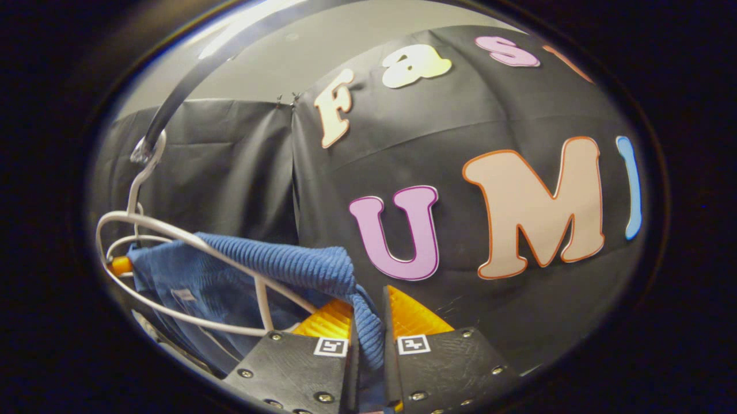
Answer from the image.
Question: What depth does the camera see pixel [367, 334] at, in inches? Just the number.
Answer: 3.1

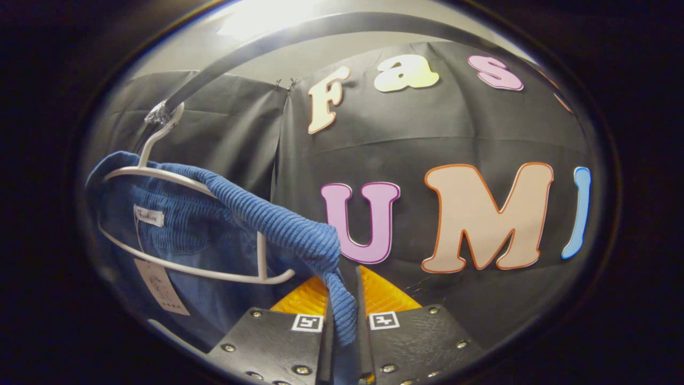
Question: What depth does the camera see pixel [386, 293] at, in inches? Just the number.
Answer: 3.3

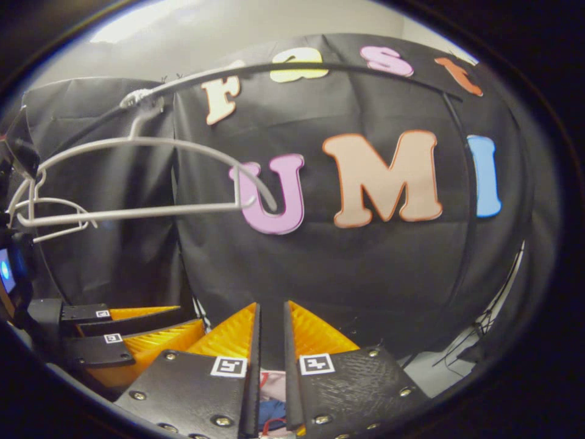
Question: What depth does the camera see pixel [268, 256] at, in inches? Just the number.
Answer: 27.3

